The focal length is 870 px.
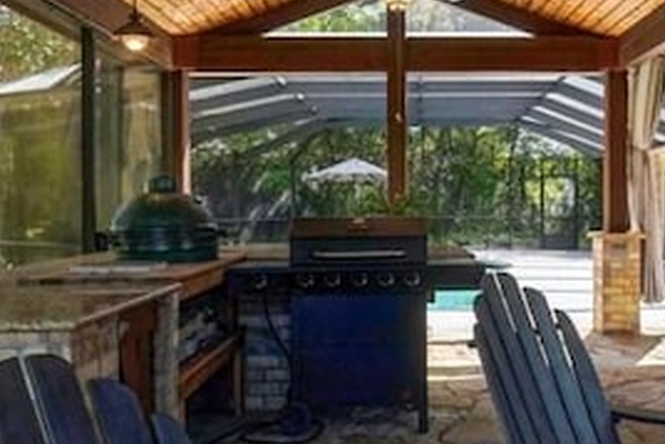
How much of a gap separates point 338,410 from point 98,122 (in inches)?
105

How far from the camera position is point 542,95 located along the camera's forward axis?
10693mm

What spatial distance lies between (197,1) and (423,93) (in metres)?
4.15

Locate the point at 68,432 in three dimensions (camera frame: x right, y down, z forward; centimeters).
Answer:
(-43, 34, 155)

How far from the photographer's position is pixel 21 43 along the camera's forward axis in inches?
198

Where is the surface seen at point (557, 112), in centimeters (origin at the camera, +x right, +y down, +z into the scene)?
(330, -160, 1245)

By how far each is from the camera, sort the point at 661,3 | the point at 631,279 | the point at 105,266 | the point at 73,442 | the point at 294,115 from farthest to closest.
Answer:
1. the point at 294,115
2. the point at 631,279
3. the point at 661,3
4. the point at 105,266
5. the point at 73,442

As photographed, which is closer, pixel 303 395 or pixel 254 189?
pixel 303 395

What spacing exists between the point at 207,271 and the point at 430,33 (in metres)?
4.43

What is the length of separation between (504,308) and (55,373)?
4.26 ft

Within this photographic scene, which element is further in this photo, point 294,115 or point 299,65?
point 294,115

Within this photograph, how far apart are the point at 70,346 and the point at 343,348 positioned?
2273mm

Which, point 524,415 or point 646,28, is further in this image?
point 646,28

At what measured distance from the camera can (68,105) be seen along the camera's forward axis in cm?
573

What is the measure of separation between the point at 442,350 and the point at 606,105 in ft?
9.21

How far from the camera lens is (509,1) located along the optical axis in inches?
292

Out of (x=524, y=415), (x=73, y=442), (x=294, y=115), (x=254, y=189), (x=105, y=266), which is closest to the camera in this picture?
(x=73, y=442)

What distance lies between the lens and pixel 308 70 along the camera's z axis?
25.6 ft

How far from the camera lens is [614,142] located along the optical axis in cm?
775

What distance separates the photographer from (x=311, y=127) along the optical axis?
550 inches

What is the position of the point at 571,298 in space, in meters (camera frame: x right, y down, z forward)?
(2.72, 0.86, 9.79)

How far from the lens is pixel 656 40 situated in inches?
253

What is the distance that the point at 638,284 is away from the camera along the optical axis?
297 inches
